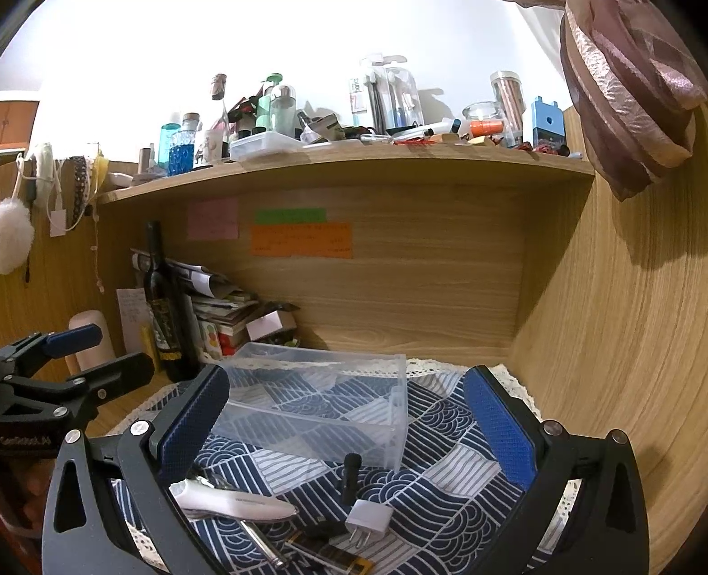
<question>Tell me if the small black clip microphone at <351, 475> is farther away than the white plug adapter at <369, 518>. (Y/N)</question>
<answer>Y</answer>
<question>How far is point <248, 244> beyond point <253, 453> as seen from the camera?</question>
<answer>24.9cm</answer>
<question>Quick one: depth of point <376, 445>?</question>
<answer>26.3cm</answer>
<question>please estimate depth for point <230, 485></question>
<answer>23.1cm</answer>
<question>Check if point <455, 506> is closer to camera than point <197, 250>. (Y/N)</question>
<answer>Y</answer>
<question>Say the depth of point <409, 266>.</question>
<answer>48.7cm</answer>
